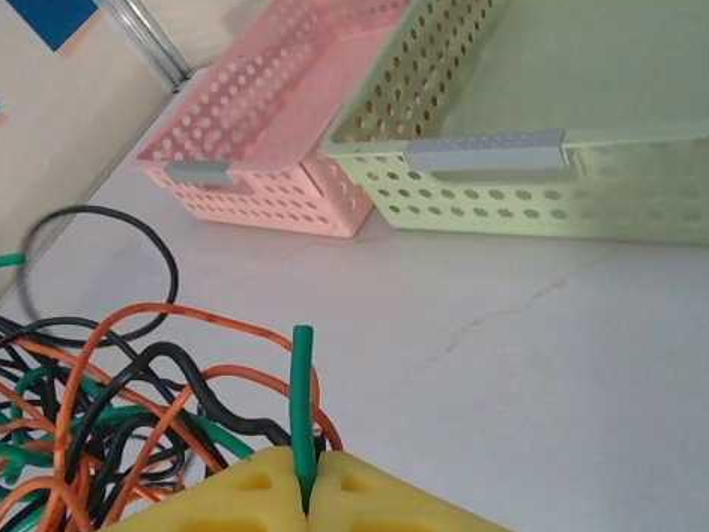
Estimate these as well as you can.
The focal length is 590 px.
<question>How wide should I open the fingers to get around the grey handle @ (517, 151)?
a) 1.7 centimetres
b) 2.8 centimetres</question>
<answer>a</answer>
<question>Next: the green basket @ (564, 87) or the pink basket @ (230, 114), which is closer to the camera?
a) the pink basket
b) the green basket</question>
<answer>b</answer>
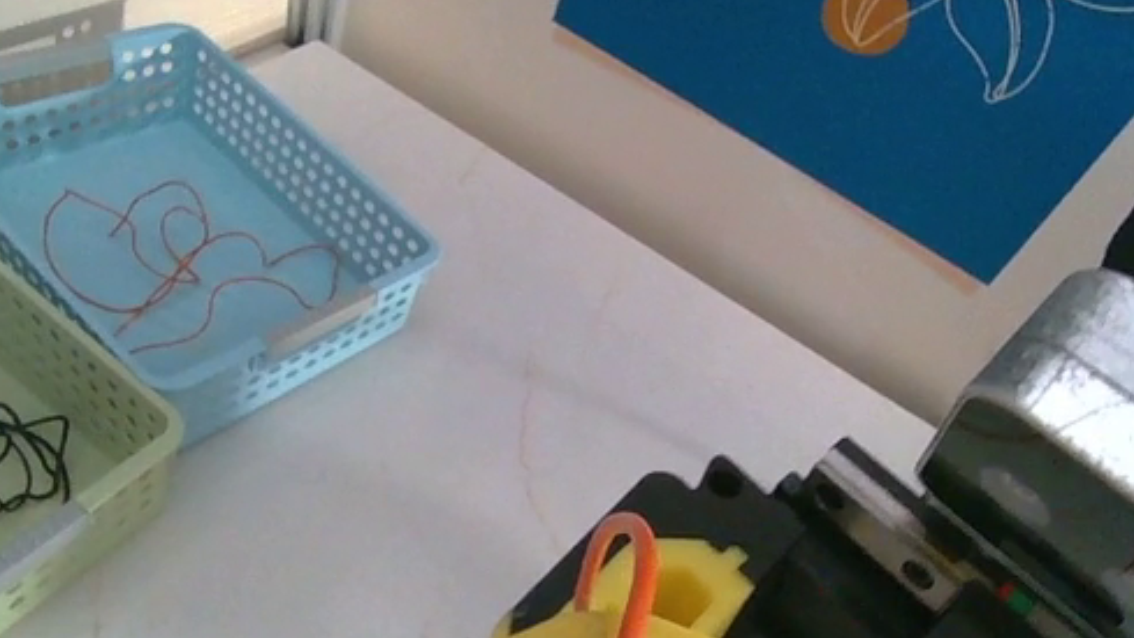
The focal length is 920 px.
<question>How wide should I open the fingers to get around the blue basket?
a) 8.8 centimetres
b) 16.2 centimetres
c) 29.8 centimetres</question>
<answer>c</answer>
